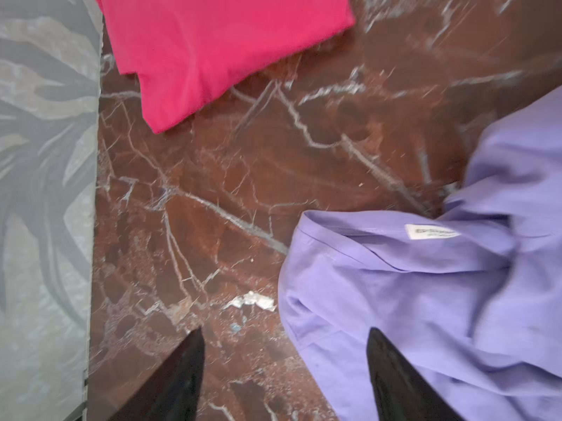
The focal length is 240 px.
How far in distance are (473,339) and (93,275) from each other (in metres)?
0.380

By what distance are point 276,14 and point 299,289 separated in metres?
0.208

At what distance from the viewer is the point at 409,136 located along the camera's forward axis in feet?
0.604

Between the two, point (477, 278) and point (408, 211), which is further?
point (408, 211)

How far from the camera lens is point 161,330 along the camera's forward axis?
26.0 cm

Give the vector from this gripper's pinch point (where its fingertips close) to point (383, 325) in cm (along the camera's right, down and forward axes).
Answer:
(7.4, 2.8, 7.7)

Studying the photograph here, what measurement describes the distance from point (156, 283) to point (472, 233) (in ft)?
0.946

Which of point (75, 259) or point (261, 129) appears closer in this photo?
point (261, 129)

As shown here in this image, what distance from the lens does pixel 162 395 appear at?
0.215 ft

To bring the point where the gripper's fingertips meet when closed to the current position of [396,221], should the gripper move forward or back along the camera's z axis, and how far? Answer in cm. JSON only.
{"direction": "forward", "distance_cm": 7.6}

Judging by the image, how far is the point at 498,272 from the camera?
0.151 meters

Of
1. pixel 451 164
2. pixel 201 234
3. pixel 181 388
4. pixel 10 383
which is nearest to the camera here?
pixel 181 388

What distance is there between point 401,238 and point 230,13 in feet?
0.721

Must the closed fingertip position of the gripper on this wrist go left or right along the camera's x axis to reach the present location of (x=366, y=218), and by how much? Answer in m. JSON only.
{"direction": "right", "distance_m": 0.065}

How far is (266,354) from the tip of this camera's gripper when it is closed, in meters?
0.150

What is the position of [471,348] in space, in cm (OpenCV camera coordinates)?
(12.7, 8.6, 15.5)

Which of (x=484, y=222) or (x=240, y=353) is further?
(x=240, y=353)

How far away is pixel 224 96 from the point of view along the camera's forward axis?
0.233 m

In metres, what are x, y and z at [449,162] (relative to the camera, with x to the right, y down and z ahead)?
(0.128, -0.034, 0.176)

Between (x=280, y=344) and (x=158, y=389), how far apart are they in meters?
0.171

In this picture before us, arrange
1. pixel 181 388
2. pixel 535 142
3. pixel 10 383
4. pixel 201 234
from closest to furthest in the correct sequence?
pixel 181 388 → pixel 535 142 → pixel 201 234 → pixel 10 383

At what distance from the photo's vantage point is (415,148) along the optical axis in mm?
183

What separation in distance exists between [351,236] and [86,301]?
0.407 metres

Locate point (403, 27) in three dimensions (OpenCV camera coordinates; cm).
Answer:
(9.7, -13.6, 18.4)

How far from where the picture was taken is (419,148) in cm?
18.2

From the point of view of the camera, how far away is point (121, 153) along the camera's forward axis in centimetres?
27.4

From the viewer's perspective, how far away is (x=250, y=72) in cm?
20.8
